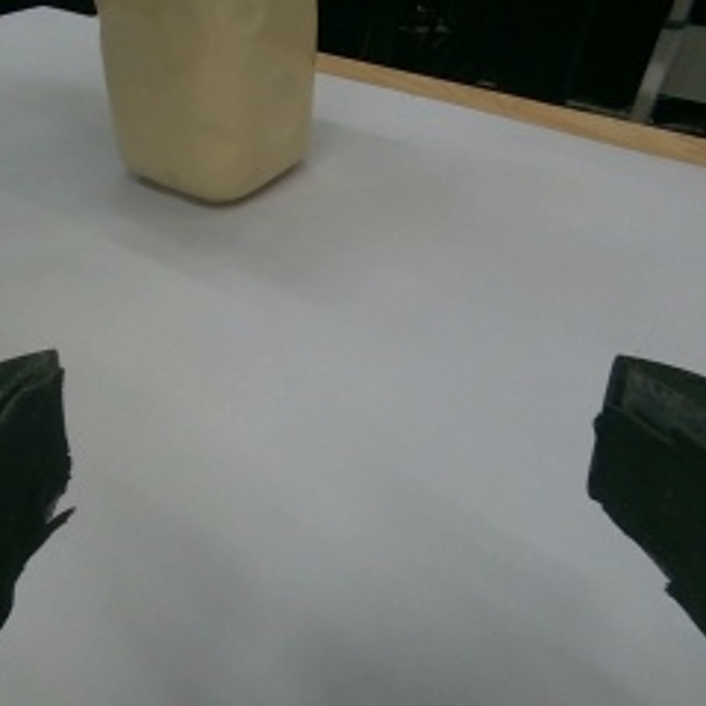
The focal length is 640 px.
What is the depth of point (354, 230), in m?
0.300
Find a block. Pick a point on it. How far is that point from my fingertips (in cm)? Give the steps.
Where the fingertips would meet: at (314, 389), depth: about 11.2 cm
Block: at (213, 92), depth: about 27.2 cm
Forward = object depth - fingertip depth = 27.2 - 11.2 = 16.0 cm
Right of the fingertips: about -3.0 cm
Down from the fingertips: about -11.7 cm
Total distance = sqrt(forward^2 + right^2 + down^2) = sqrt(16.0^2 + (-3.0)^2 + (-11.7)^2) = 20.0 cm
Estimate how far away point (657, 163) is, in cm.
35.3
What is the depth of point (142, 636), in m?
0.158
